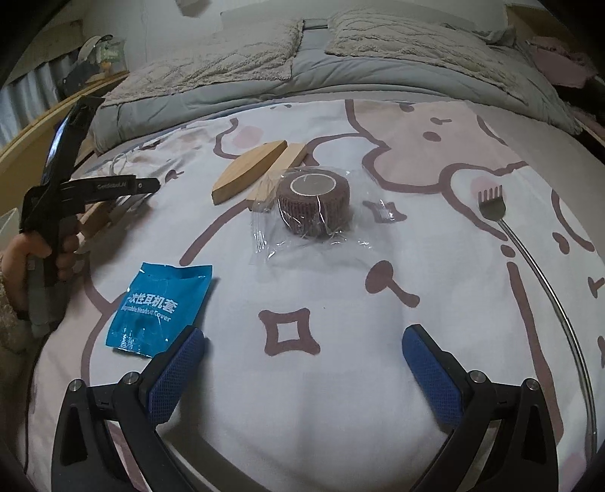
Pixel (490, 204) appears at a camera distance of 13.8 cm.
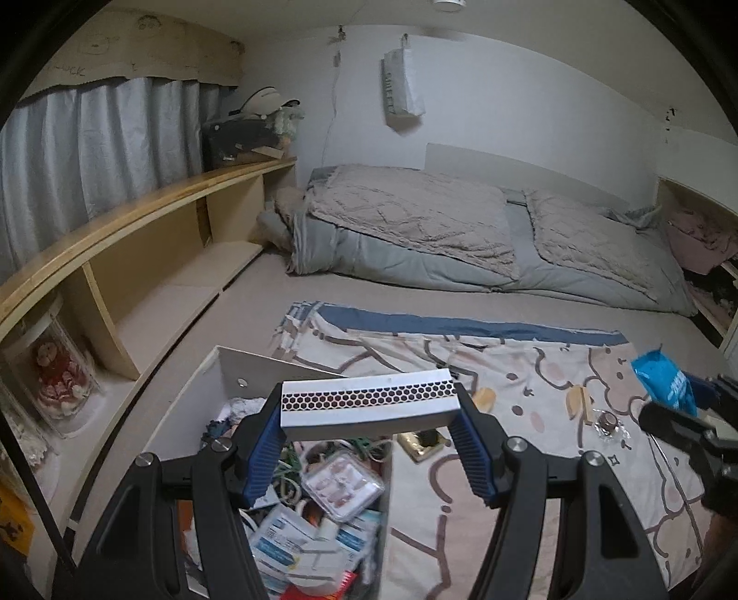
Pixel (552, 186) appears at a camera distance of 99.1 cm.
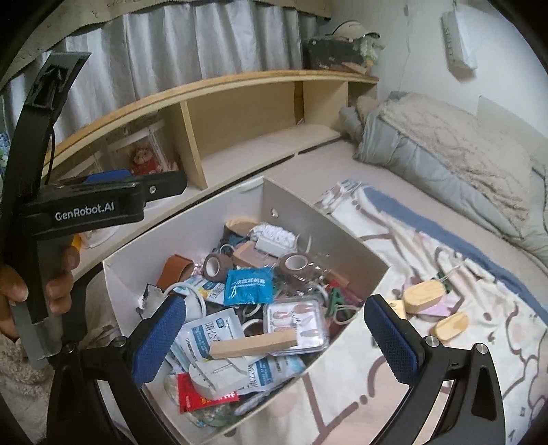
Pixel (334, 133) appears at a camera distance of 83.0 cm.
